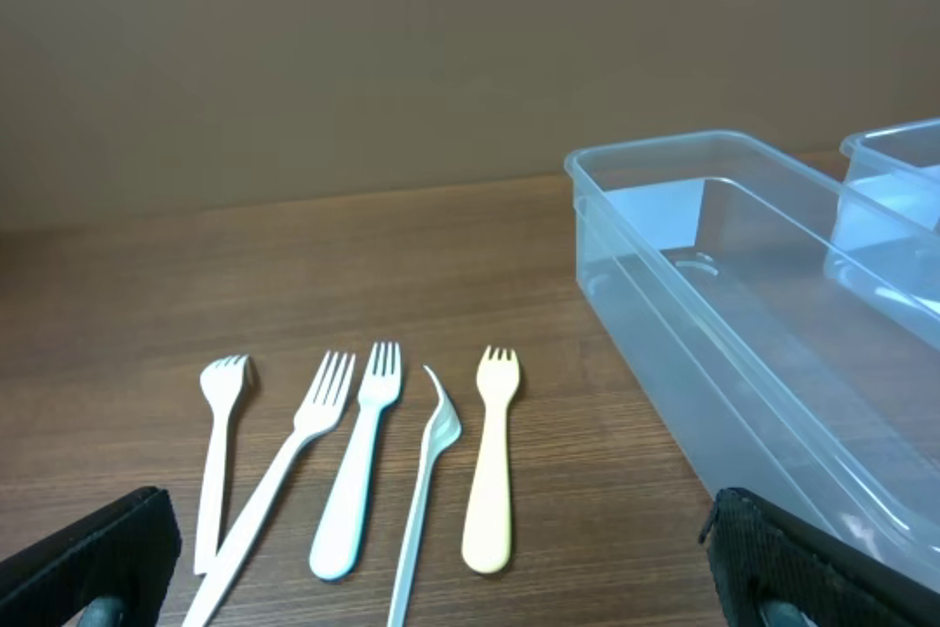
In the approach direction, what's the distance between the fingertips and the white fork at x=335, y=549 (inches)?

4.7 inches

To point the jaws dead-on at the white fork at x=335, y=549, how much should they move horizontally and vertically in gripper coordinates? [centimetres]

left 5.2 centimetres / down 14.4 centimetres

